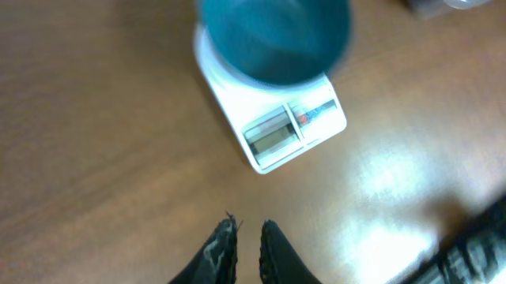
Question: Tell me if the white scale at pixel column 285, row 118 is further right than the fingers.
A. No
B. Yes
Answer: B. Yes

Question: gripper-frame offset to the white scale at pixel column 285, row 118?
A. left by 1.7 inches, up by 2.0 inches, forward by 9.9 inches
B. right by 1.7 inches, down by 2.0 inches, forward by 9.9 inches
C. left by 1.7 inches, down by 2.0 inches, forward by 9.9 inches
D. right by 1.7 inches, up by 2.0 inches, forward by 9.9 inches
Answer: B. right by 1.7 inches, down by 2.0 inches, forward by 9.9 inches

